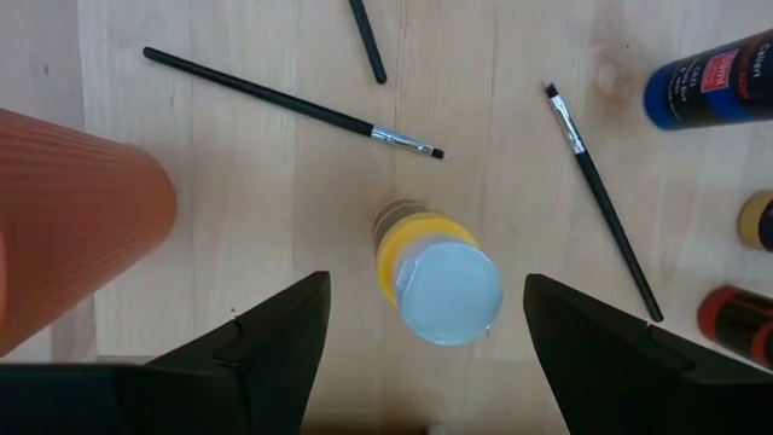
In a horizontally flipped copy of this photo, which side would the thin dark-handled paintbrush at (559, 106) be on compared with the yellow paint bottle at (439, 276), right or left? left
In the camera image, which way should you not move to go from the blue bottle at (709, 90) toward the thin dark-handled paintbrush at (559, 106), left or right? right
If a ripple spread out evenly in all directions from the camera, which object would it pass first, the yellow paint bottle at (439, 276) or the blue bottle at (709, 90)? the yellow paint bottle
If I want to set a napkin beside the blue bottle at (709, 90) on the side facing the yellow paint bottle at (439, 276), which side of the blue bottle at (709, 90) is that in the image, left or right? left
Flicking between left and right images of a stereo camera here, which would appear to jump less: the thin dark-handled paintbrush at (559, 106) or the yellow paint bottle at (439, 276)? the thin dark-handled paintbrush
